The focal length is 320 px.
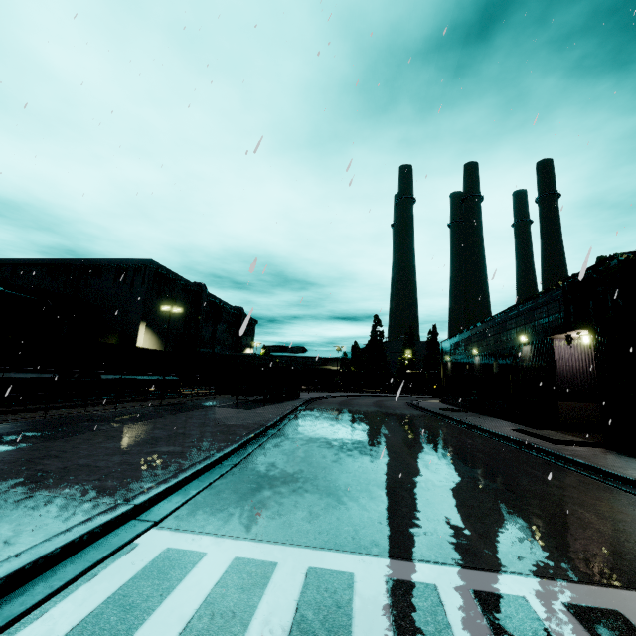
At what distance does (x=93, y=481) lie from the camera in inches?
252

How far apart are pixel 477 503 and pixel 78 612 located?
7.20 meters

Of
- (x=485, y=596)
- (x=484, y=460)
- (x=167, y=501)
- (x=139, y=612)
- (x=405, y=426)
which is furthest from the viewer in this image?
(x=405, y=426)

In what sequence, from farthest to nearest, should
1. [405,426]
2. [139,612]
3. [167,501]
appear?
[405,426] → [167,501] → [139,612]

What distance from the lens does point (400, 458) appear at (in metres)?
10.9

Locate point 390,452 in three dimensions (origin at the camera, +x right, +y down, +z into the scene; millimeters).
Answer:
(2653, 4959, 11711)

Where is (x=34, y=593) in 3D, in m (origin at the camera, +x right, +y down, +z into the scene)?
(-3.11, 3.02, 3.48)

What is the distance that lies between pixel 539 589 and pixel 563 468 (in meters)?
8.64

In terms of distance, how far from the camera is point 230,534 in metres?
5.12

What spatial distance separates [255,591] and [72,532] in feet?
8.93

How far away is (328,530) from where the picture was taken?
5.44 m

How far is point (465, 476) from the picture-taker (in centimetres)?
913

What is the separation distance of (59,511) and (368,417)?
1946cm

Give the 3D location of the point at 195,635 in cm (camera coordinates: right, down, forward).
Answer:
(-121, 313, 313)

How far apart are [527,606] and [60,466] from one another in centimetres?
903

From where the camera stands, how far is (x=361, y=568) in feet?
14.4

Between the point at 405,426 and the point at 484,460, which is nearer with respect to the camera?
the point at 484,460

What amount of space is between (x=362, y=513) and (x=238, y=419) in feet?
36.6

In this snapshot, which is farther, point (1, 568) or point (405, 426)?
point (405, 426)

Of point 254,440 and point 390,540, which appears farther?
point 254,440

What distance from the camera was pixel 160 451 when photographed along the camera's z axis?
9016 millimetres

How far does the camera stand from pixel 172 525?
17.5ft

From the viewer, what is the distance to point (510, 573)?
4.46 metres
